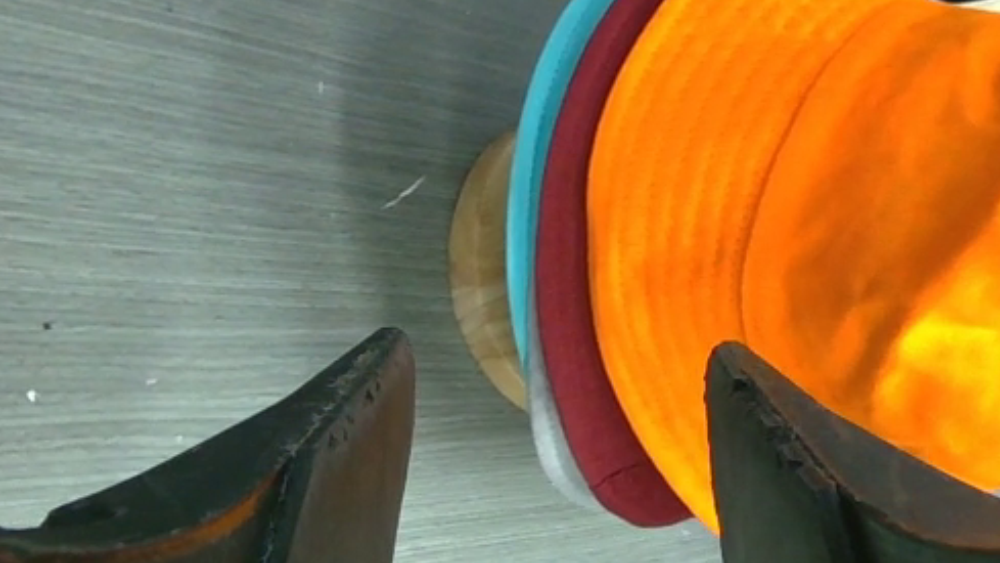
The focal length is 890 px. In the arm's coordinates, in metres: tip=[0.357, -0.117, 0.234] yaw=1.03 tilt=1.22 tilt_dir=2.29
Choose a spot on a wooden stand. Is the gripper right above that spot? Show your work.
Wooden stand: at (479, 265)
Where the gripper would land: (167, 408)
Error right in the image ≈ 0.114 m
Error up in the image ≈ 0.065 m
Image right, in the arm's axes = (cos(yaw), sin(yaw)) = (cos(1.03), sin(1.03)) = (0.515, 0.857)
Image up, in the arm's axes = (-sin(yaw), cos(yaw)) = (-0.857, 0.515)
Move = error right · image right + error up · image up = 0.114 · (0.515, 0.857) + 0.065 · (-0.857, 0.515) = (0.003, 0.131) m
New position = tip + move = (0.357, -0.117) + (0.003, 0.131) = (0.360, 0.014) m
Length of the move = √(0.003² + 0.131²) = 0.131 m
Lined up (within 0.02 m)? 0.131 ≥ 0.02, so no
